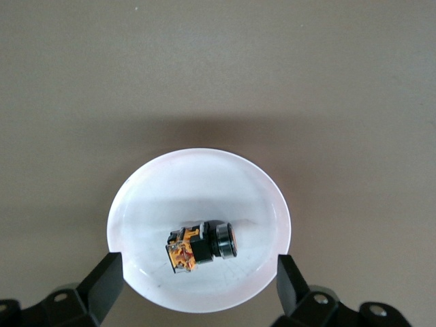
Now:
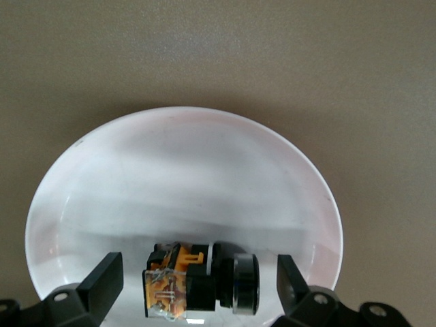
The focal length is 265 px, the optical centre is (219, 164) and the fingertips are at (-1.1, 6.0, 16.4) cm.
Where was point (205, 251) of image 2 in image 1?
[199, 228]
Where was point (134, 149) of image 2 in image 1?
[155, 178]
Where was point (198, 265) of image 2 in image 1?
[196, 235]
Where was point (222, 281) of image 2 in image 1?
[211, 241]
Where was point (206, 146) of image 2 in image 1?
[196, 167]
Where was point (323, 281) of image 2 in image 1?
[284, 231]
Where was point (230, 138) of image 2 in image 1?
[209, 160]
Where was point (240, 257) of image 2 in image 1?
[219, 227]
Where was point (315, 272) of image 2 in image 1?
[279, 226]
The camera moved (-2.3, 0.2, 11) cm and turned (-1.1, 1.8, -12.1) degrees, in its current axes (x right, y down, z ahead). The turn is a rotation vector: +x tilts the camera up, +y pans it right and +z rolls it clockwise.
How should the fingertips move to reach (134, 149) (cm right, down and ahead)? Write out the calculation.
In image 1: (155, 178)
Lens distortion: small, but the point shifts too little to triangulate reliably
Depth ≈ 14.7 cm
Right of the camera = (x − centre x) × depth / focal length = (134 − 219) × 14.7 / 265 = -4.7 cm
Down from the camera = (y − centre y) × depth / focal length = (149 − 164) × 14.7 / 265 = -0.8 cm
Offset = (right, down, depth) − fingertips = (-4.7, -0.8, 14.7) − (-1.1, 6.0, 16.4) = (-3.6, -6.8, -1.7) cm
Would the fingertips close on that exact spot? no
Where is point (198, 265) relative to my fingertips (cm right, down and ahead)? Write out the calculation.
In image 1: (196, 235)
Lens distortion: small
Corrected for the turn = (196, 235) rotated by (1.1, -1.8, 12.1) degrees = (174, 223)
Parallax in y = 223 − 265 = -42 px
Pixels from centre = 223 − 164 = 59 px
Depth = (focal length × move down − pixels from centre × move ahead) / parallax = (265 × 0.2 − 59 × 11) / (-42) = (53 − 649) / (-42) = -596 / (-42) = 14.2 cm
Right of the camera = (x − centre x) × depth / focal length = (198 − 219) × 14.2 / 265 = -1.1 cm
Down from the camera = (y − centre y) × depth / focal length = (265 − 164) × 14.2 / 265 = 5.4 cm
Offset = (right, down, depth) − fingertips = (-1.1, 5.4, 14.2) − (-1.1, 6.0, 16.4) = (0.0, -0.6, -2.2) cm
Would the fingertips close on that exact spot? yes
